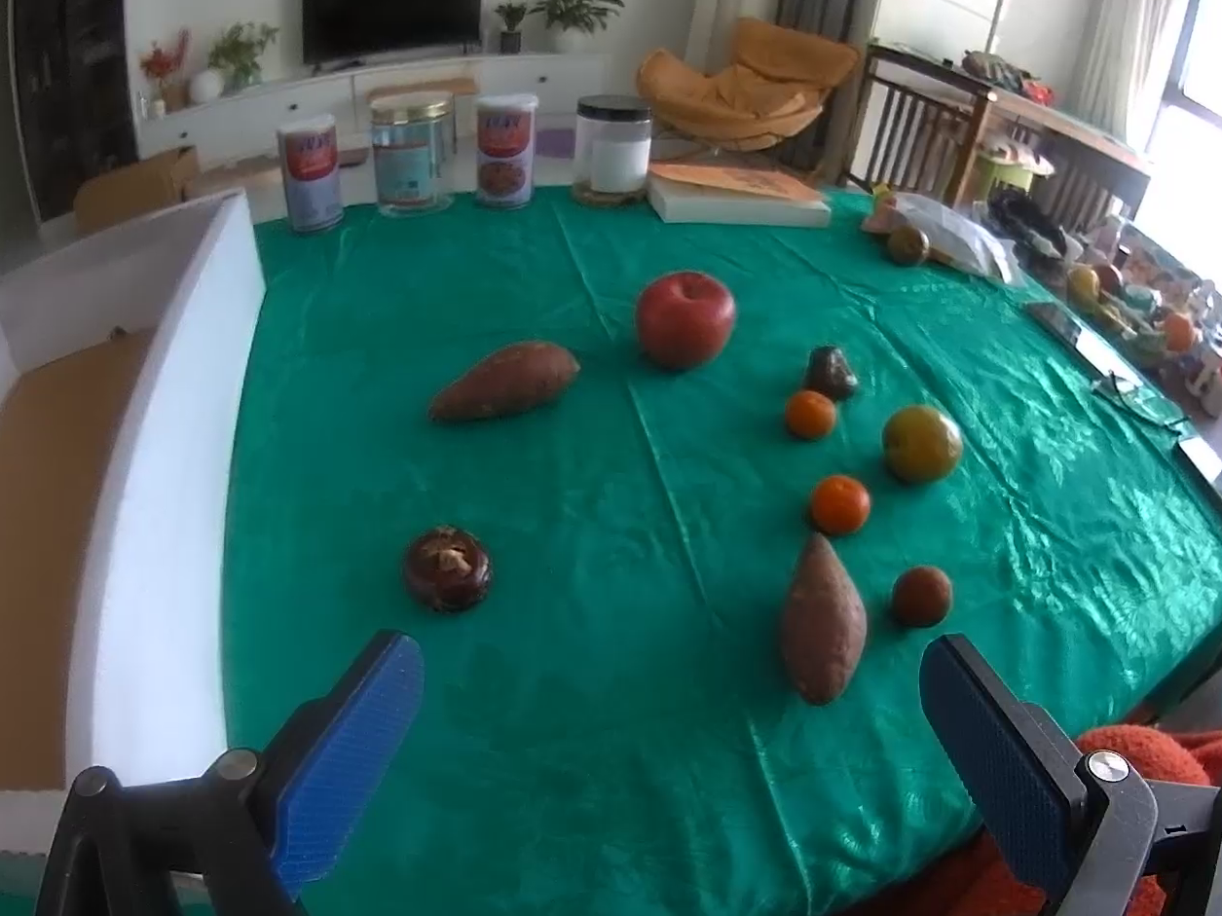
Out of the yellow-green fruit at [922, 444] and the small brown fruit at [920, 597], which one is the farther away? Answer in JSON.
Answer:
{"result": "yellow-green fruit"}
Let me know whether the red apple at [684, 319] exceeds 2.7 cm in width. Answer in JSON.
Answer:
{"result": true}
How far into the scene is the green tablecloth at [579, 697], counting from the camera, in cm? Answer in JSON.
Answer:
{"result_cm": 23.9}
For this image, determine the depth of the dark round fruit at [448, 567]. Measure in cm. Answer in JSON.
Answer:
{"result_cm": 25.1}
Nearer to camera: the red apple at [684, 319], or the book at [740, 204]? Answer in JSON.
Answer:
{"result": "red apple"}
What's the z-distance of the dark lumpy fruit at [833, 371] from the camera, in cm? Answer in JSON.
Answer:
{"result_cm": 39.5}
